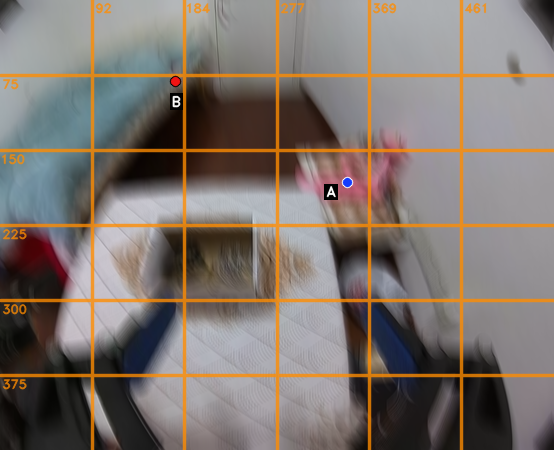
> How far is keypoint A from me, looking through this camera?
Keypoint A sits about 86.7 cm away.
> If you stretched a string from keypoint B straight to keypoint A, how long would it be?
Best guess: 126.8 cm.
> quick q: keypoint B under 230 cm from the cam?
Yes.
